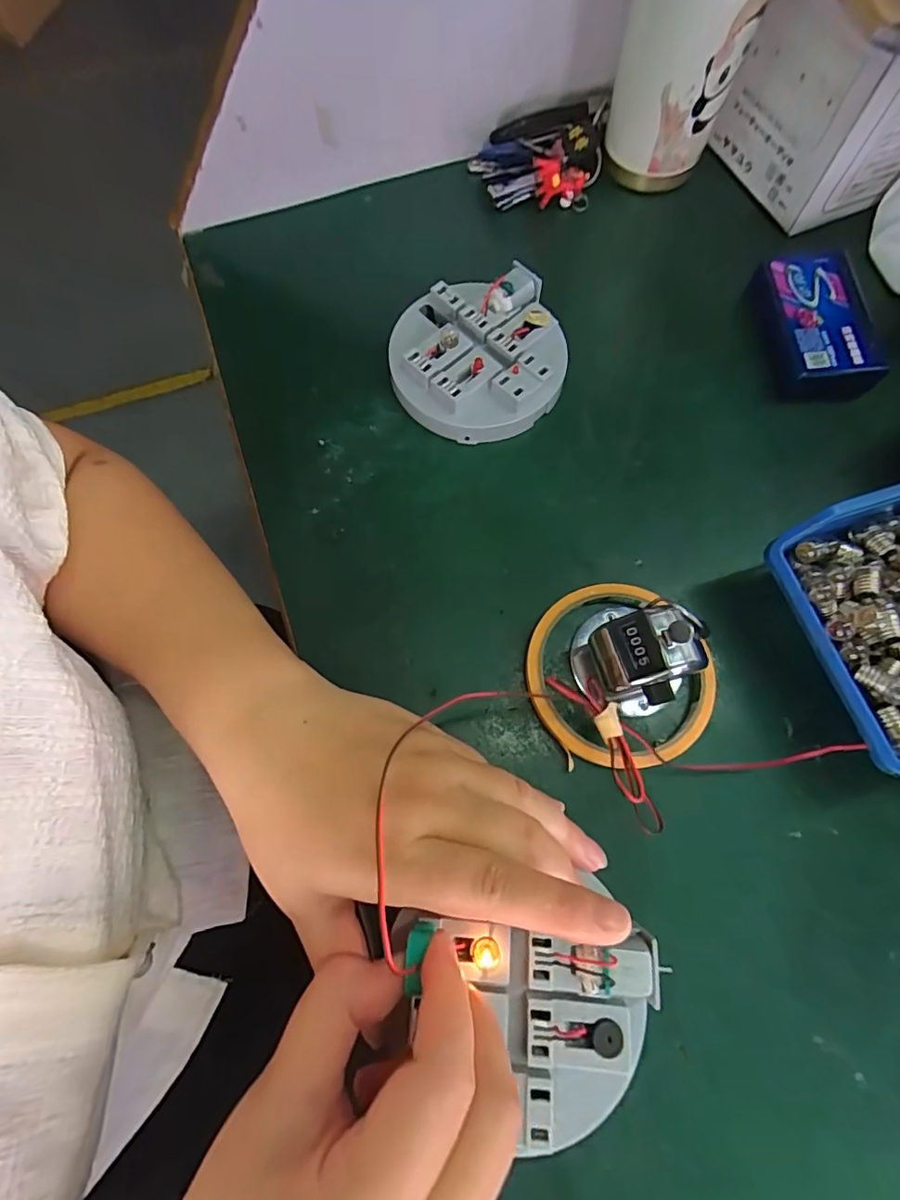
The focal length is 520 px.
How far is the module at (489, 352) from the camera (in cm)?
30.2
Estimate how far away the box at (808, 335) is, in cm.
31.1
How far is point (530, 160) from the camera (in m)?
0.338
